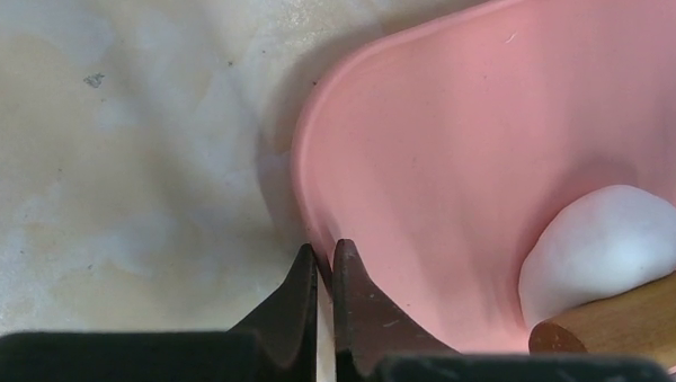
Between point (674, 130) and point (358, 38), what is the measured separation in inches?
6.27

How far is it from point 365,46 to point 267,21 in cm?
2.9

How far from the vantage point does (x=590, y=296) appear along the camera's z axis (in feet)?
0.595

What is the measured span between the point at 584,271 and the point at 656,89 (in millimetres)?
84

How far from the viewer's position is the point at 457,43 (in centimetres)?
15.4

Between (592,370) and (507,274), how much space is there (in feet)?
0.547

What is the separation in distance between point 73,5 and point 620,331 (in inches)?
7.48

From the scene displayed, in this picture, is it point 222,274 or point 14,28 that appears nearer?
point 14,28

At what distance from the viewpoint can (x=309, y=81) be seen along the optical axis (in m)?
0.137

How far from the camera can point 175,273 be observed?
0.136 metres

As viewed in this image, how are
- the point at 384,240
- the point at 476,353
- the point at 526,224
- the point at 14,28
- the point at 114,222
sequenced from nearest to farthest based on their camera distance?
1. the point at 476,353
2. the point at 14,28
3. the point at 114,222
4. the point at 384,240
5. the point at 526,224

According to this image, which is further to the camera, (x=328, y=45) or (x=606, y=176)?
(x=606, y=176)

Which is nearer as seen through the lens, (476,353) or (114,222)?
(476,353)

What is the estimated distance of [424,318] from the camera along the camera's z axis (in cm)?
17.8

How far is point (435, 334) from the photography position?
0.601 feet

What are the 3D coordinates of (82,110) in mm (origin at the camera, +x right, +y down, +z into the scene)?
(-61, -19, 114)

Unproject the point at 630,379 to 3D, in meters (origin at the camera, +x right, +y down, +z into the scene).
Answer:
(0.019, 0.013, 0.033)

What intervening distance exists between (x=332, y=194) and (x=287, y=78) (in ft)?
0.123

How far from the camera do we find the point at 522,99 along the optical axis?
171mm

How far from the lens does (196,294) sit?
0.141 meters

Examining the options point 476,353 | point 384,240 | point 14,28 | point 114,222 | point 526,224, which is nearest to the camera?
point 476,353

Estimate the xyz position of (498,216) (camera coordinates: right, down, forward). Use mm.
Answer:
(59, 10, 180)

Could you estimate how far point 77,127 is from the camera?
4.51 inches
